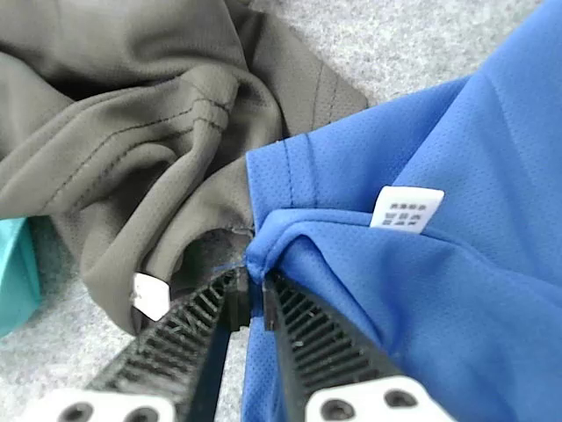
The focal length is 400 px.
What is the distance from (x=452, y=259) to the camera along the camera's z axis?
0.104 meters

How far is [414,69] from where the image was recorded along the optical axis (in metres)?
0.134

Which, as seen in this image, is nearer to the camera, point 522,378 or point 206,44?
point 522,378

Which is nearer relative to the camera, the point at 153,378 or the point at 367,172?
the point at 153,378

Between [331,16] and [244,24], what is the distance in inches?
1.23

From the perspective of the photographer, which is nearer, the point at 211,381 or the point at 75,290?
the point at 211,381

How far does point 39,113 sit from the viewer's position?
0.118 meters

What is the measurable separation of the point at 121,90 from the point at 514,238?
124 millimetres

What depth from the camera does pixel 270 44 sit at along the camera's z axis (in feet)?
0.455

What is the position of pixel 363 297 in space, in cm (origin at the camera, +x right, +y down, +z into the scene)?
(2.5, 2.4, 10.6)

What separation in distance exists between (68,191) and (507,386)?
128 millimetres

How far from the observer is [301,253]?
0.111 metres

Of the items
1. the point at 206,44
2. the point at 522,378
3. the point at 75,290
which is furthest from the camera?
the point at 75,290

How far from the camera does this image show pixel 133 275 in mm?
116

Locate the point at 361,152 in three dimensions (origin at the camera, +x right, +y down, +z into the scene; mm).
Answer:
(26, -16, 114)

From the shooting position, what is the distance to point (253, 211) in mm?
112

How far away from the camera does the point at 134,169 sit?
0.118 metres

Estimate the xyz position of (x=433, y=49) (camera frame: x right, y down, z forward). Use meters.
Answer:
(0.054, -0.052, 0.134)

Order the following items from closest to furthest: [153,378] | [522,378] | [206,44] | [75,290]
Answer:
1. [153,378]
2. [522,378]
3. [206,44]
4. [75,290]

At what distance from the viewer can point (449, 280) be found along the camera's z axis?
10.5cm

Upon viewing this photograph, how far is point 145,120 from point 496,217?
0.351 feet

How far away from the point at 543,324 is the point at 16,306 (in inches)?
6.41

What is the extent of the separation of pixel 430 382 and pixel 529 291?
34 millimetres
